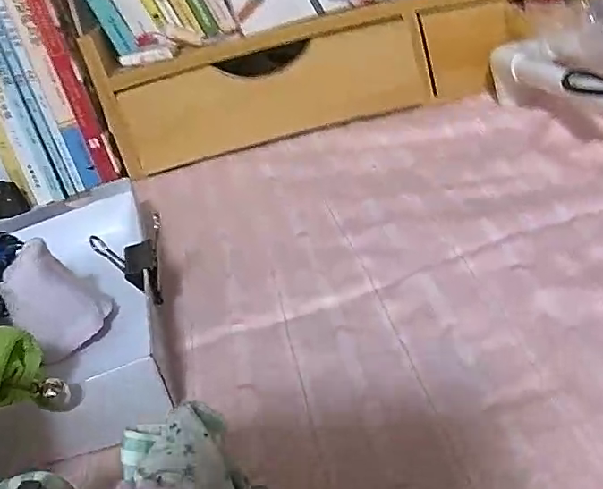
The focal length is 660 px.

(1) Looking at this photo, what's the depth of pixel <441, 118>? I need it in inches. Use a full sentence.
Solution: From the viewpoint of this photo, pixel <441, 118> is 19.0 inches away.
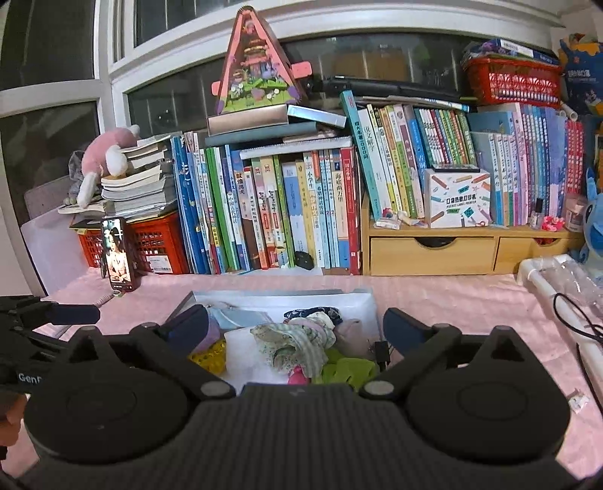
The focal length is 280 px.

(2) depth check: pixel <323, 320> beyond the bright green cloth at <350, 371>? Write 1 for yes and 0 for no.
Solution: 1
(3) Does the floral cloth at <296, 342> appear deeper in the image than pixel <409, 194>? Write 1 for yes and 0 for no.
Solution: 0
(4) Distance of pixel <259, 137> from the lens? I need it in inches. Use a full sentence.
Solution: From the viewpoint of this photo, pixel <259, 137> is 18.8 inches away.
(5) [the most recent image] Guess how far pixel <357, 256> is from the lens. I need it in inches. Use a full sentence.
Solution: In camera coordinates, pixel <357, 256> has a depth of 19.6 inches.
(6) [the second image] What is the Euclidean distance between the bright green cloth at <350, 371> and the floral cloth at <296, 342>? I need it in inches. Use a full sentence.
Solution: The estimated distance from the floral cloth at <296, 342> to the bright green cloth at <350, 371> is 2.5 inches.
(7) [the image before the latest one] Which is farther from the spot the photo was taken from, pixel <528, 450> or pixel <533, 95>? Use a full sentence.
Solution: Seen from the camera, of pixel <528, 450> and pixel <533, 95> the further one is pixel <533, 95>.
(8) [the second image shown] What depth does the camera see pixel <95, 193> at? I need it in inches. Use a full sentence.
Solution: The estimated depth of pixel <95, 193> from the camera is 20.6 inches.
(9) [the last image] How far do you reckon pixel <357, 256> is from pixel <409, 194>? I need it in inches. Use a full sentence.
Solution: distance from pixel <357, 256> to pixel <409, 194> is roughly 6.0 inches
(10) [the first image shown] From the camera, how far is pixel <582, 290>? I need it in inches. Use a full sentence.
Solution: Pixel <582, 290> is at a depth of 10.6 inches.
